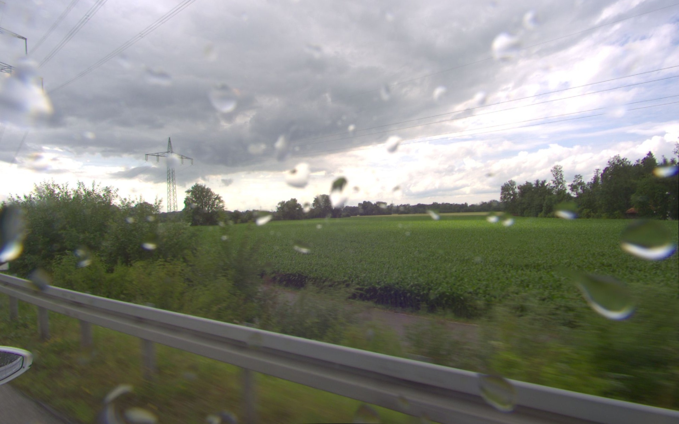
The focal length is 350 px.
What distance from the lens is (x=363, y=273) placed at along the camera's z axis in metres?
25.8

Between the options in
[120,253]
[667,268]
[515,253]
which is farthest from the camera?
[515,253]

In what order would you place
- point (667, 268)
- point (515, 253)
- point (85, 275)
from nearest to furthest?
point (85, 275) → point (667, 268) → point (515, 253)

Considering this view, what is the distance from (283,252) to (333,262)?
1235 centimetres

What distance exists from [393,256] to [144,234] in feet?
85.4

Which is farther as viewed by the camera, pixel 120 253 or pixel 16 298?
pixel 120 253

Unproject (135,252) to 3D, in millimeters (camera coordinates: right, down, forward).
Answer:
(-7779, 1244, 13218)

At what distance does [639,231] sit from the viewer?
60.1 meters

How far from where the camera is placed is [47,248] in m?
13.6

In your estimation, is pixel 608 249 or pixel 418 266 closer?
pixel 418 266

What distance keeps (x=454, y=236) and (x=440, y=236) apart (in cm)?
268

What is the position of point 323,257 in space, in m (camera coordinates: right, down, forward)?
(-1.78, 3.94, 36.58)

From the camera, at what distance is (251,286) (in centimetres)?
1121

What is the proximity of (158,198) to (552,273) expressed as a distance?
23.9 metres

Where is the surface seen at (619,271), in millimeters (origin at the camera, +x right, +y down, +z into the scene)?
(18693, 3450, 23247)

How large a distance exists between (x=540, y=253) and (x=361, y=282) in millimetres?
20261

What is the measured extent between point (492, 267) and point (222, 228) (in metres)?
23.3

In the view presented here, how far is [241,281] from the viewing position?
10718 mm

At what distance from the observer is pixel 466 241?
1903 inches

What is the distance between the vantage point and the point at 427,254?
3672 cm

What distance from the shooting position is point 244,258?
12.0 meters

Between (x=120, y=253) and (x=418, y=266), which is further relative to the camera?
(x=418, y=266)

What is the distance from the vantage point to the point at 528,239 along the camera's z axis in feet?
161
